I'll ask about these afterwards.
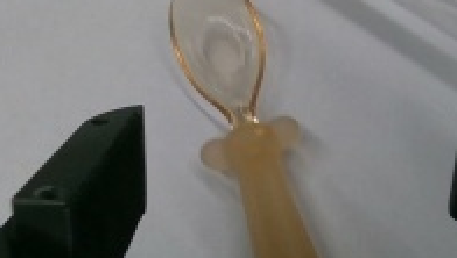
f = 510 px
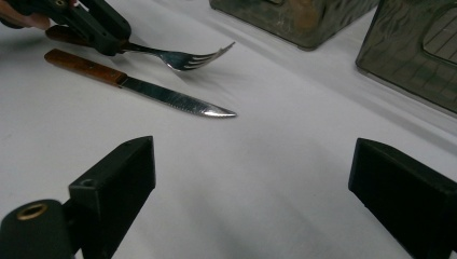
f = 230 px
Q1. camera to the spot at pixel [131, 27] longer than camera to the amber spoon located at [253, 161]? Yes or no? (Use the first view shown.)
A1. yes

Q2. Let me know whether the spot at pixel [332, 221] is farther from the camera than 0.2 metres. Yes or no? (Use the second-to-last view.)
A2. no

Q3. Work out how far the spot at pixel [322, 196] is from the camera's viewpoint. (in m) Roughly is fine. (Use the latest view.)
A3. 0.13

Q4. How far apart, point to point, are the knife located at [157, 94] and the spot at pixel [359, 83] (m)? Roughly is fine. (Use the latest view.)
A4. 0.16

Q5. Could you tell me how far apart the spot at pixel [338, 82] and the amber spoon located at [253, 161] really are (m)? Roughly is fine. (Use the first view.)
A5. 0.04

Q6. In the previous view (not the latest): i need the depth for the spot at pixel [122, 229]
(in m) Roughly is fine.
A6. 0.09

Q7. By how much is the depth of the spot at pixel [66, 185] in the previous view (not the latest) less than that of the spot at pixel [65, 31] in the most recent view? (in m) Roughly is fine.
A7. 0.18

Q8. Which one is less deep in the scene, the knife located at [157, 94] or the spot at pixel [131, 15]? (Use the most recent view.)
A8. knife located at [157, 94]

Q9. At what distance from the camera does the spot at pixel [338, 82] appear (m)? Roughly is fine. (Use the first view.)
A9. 0.15

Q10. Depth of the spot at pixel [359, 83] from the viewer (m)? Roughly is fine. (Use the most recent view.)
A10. 0.18

